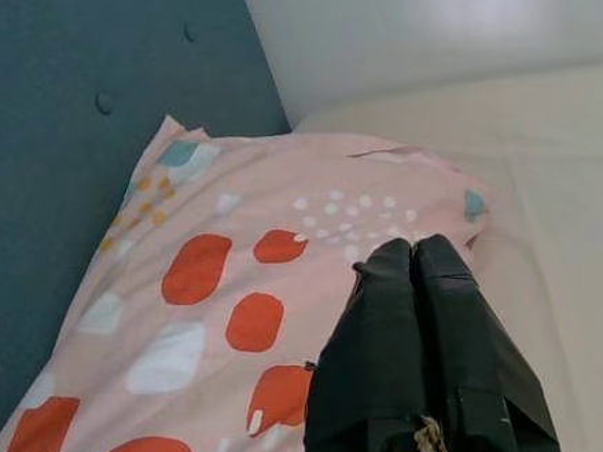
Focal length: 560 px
Depth-wise, pixel [356, 59] or pixel [37, 81]: which comes first? Use a full sentence.
Checking pixel [356, 59] against pixel [37, 81], the one with less depth is pixel [37, 81].

Give me the range from the camera to pixel [190, 393]. (Unit: centimetres) Use a full sentence.
The z-distance from the camera to pixel [190, 393] is 37.0 cm.

Who's closer to the camera, pixel [456, 205] or pixel [600, 351]? Use a full sentence.
Between pixel [600, 351] and pixel [456, 205], the nearer to the camera turns out to be pixel [600, 351].

So how far away from us is pixel [416, 94] in this picture, in centimetres? Use a full sentence.
The scene depth at pixel [416, 94] is 94.3 cm.

